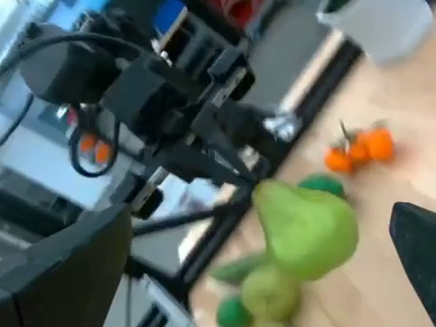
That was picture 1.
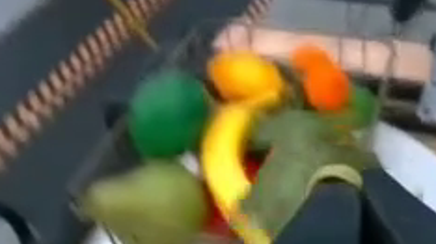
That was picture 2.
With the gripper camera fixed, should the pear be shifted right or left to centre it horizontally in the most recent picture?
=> right
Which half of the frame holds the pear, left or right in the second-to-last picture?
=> right
